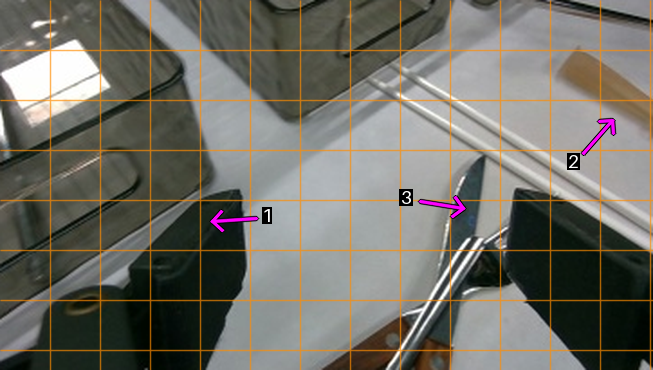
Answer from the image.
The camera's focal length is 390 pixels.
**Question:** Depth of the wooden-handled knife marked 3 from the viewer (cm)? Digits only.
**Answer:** 20.4

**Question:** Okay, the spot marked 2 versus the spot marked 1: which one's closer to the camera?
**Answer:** spot marked 1

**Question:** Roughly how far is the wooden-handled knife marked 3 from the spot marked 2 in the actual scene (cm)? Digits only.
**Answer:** 13.6

